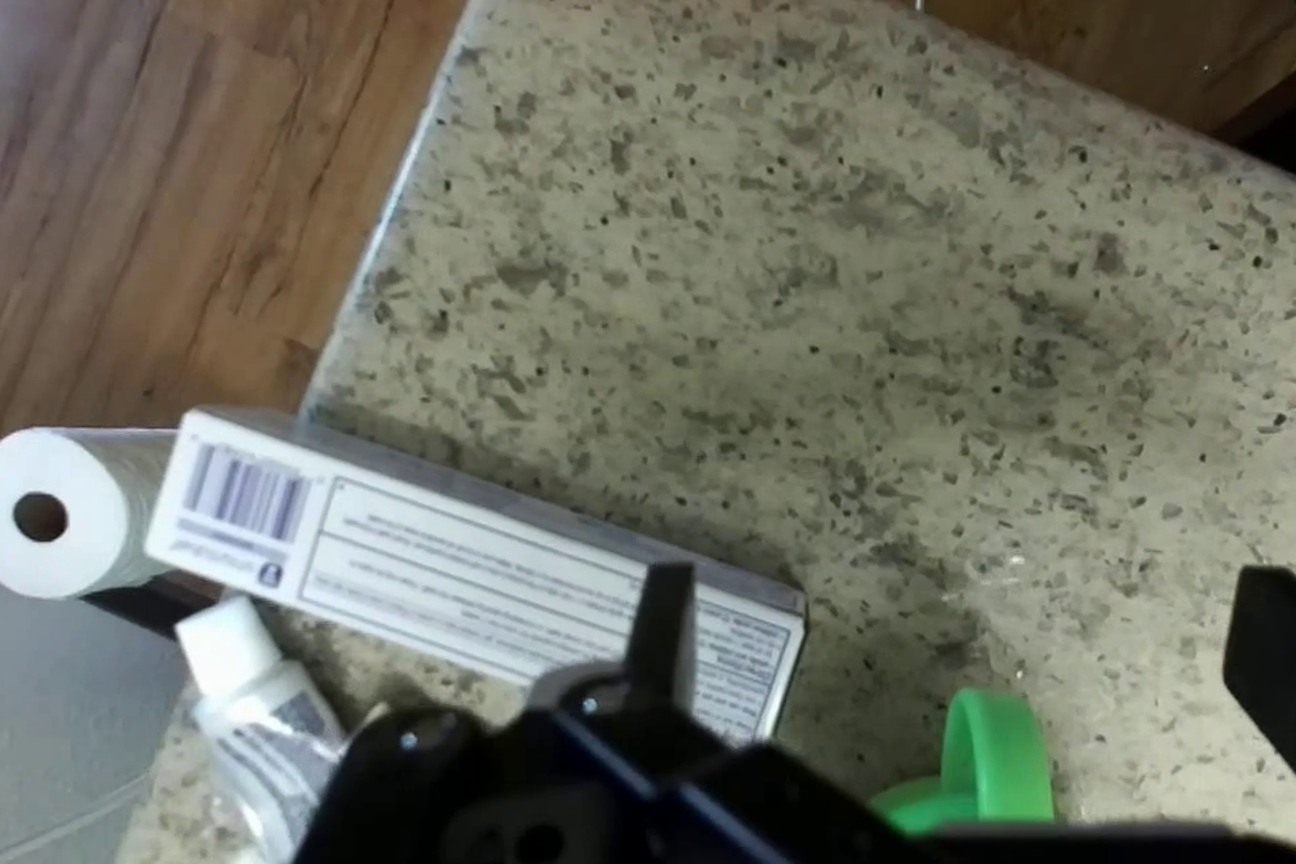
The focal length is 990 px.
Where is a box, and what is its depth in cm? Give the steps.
Location: (304, 517)
Edges: (167, 471), (789, 679)
Size in the image = √((789 - 167)² + (679 - 471)²) = 656 px
Actual size ≈ 14.0 cm
Depth = focal length × actual size / size in the image = 990 × 14.0 / 656 = 21.1 cm
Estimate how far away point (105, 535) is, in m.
0.72
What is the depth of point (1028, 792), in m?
0.18
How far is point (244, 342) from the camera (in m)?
1.02
